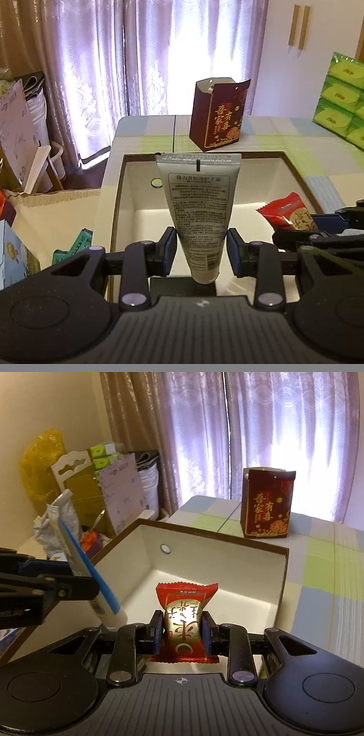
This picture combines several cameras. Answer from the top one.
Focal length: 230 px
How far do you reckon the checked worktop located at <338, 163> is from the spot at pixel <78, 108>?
133.3 cm
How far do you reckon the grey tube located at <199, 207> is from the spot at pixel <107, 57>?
123.8 cm
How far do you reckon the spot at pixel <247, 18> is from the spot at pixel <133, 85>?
75.7 cm
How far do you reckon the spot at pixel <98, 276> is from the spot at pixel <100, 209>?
33.6 cm
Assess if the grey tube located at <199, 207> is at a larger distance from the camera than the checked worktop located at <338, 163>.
no
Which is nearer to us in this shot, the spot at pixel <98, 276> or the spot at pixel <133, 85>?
the spot at pixel <98, 276>
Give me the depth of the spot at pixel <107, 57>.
106.8 cm
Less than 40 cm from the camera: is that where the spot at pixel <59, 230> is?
no
